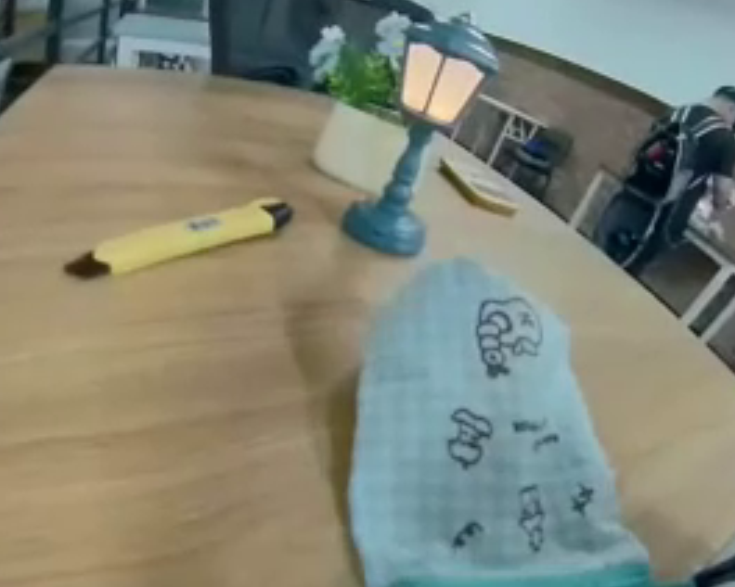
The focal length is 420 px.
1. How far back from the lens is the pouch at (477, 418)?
About 0.174m.
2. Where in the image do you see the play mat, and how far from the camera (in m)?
Not in view.
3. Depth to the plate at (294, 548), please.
Not in view.
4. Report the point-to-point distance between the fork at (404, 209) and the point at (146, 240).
Can't see any fork.
